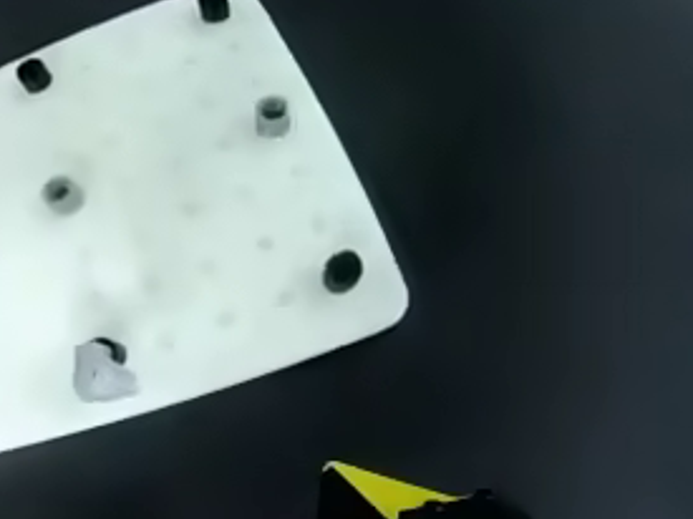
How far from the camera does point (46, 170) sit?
17.5 cm

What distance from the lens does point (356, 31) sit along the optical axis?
216 mm

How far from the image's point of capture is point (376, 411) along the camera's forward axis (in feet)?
0.56

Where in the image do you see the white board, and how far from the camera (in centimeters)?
(200, 240), 17.4 centimeters

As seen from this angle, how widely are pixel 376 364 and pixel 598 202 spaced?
118mm

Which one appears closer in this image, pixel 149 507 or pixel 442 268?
pixel 149 507

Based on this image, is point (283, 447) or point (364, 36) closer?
point (283, 447)

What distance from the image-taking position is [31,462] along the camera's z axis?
0.15m

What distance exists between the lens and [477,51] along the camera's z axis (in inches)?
8.70

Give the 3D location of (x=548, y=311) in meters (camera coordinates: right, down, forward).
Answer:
(0.077, 0.017, 0.190)

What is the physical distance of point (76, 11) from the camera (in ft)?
0.68

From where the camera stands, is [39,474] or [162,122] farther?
[162,122]

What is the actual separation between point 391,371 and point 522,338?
51mm

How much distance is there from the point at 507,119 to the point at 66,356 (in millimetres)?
193

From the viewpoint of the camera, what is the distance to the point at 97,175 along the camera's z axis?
17.7 cm

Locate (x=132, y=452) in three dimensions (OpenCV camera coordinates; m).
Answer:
(-0.067, 0.064, 0.156)

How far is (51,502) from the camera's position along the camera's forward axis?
147mm
